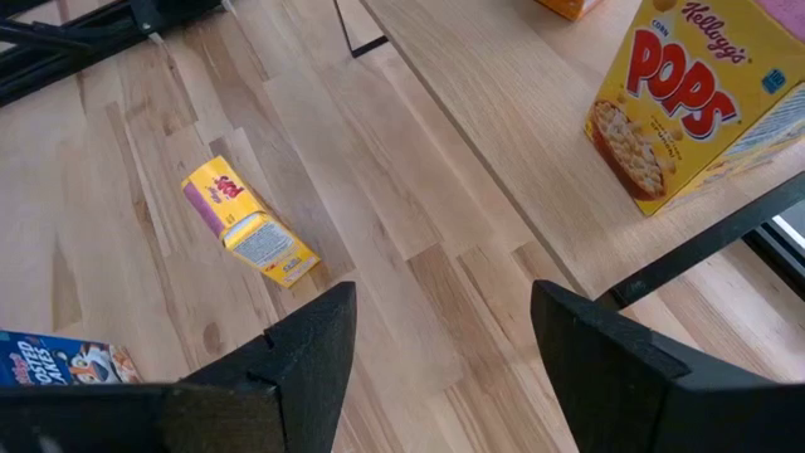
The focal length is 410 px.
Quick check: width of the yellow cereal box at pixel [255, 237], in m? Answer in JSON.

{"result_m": 0.038}

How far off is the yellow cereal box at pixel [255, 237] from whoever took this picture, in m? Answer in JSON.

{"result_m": 0.302}

